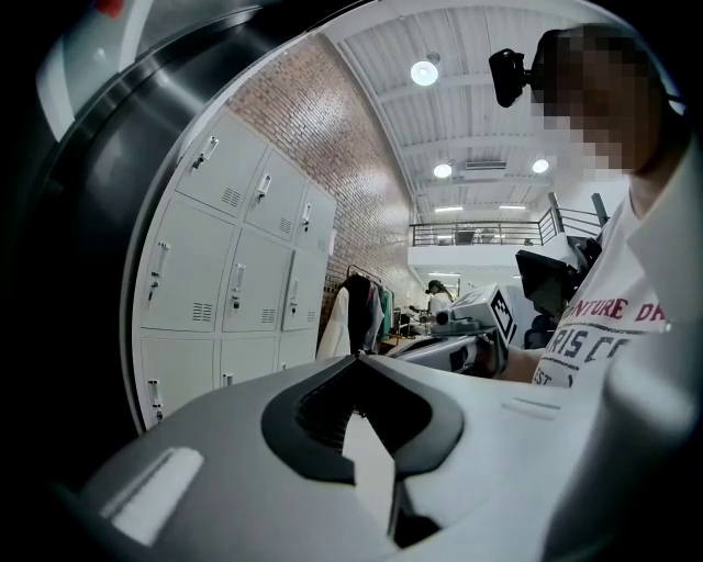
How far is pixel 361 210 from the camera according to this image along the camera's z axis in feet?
7.895

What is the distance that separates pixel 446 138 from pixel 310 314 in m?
5.418

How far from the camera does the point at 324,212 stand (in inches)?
41.28

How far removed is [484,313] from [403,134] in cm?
525.1

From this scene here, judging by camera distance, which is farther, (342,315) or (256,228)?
(342,315)

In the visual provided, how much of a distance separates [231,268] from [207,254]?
0.108m

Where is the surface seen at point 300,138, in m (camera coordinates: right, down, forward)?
(-0.493, -1.366, 1.283)

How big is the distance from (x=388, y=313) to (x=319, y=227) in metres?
1.570

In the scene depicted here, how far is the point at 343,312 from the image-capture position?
152.7 cm

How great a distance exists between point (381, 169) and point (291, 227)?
322.8 cm

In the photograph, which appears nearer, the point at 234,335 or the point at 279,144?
the point at 234,335

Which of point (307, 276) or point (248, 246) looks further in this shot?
point (307, 276)

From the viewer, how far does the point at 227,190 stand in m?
0.515

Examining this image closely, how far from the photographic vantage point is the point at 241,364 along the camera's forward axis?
1.896 ft

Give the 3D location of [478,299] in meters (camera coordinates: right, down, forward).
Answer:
(0.165, 0.026, 0.184)

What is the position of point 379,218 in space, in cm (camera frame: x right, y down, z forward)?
(53.5, -115.6, 302.5)

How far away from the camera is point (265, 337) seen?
69.4 centimetres

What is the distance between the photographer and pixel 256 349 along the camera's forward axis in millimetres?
648

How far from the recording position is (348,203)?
2094mm

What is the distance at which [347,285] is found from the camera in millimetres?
1725

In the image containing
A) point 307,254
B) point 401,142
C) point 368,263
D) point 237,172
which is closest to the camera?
point 237,172

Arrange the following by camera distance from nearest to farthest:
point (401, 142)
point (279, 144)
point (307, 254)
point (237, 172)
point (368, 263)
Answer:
point (237, 172)
point (307, 254)
point (279, 144)
point (368, 263)
point (401, 142)

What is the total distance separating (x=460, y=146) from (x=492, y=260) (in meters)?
3.295
